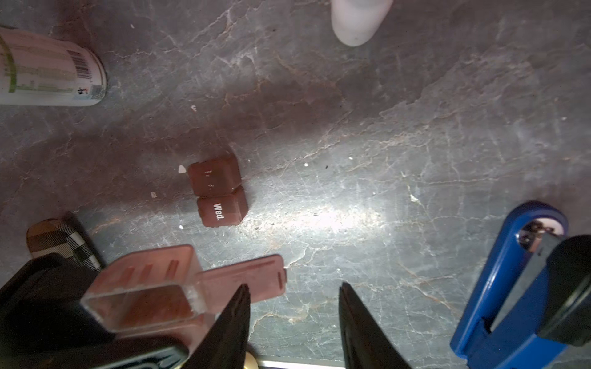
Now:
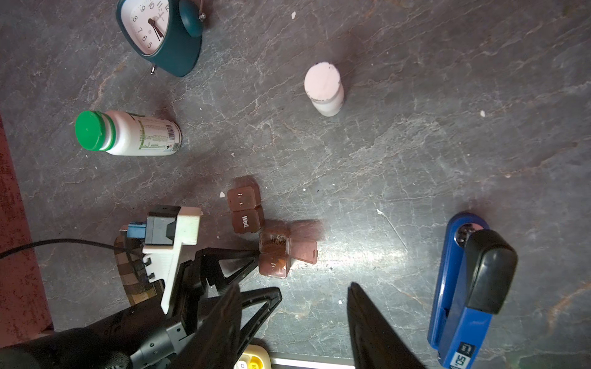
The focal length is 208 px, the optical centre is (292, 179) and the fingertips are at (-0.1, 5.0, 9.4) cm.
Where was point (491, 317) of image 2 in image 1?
[565, 347]
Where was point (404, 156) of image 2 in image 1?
[464, 117]
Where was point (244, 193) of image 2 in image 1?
[215, 171]
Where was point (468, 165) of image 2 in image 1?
[559, 134]
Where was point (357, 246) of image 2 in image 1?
[377, 242]
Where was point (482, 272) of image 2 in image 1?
[581, 303]
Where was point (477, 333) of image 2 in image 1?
[538, 361]
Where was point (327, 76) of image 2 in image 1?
out of view
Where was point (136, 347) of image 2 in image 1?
out of view
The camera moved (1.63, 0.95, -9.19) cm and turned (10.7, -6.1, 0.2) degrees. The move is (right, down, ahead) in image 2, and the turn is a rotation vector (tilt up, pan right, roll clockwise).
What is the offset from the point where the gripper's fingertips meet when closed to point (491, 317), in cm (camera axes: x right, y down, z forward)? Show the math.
Match in image 1: (565, 347)
Lens distortion: small
Corrected for the turn = (565, 347) rotated by (-10.7, 6.1, -0.2) degrees = (716, 469)
Shift in x = 716 − 491 = 225 px
Pixels from centre = 716 − 292 = 424 px
Depth = (focal length × move right − pixels from centre × move ahead) ÷ shift = (208 × 1.63 − 424 × (-9.19)) ÷ 225 = (339.04 − (-3896.56)) ÷ 225 = 4235.6 ÷ 225 = 18.8 cm
Right of the camera ≈ 18.1 cm
Down from the camera ≈ 11.8 cm
From the fingertips = (right, down, depth) − fingertips = (18.1, 11.8, 18.8) − (-0.1, 5.0, 9.4) = (18.2, 6.8, 9.4) cm
Between the fingers? no
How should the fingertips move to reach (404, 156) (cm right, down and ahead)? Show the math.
Match in image 1: (464, 117)
Lens distortion: small
Corrected for the turn = (464, 117) rotated by (-10.7, 6.1, -0.2) degrees = (497, 153)
Shift in x = 497 − 404 = 93 px
Pixels from centre = 497 − 292 = 205 px
Depth = (focal length × move right − pixels from centre × move ahead) ÷ shift = (208 × 1.63 − 205 × (-9.19)) ÷ 93 = (339.04 − (-1883.95)) ÷ 93 = 2222.99 ÷ 93 = 23.9 cm
Right of the camera = (x − centre x) × depth ÷ focal length = (404 − 292) × 23.9 ÷ 208 = 12.9 cm
Down from the camera = (y − centre y) × depth ÷ focal length = (156 − 179) × 23.9 ÷ 208 = -2.6 cm
From the fingertips = (right, down, depth) − fingertips = (12.9, -2.6, 23.9) − (-0.1, 5.0, 9.4) = (13.0, -7.6, 14.5) cm
Between the fingers? no
